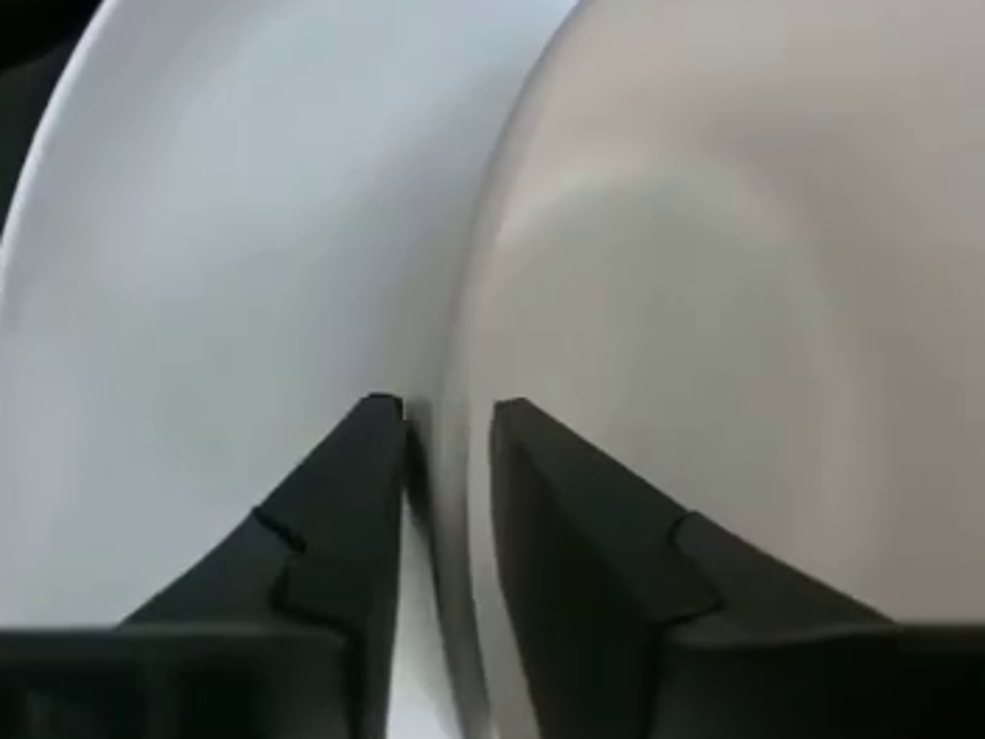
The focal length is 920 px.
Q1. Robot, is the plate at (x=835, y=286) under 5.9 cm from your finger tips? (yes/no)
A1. no

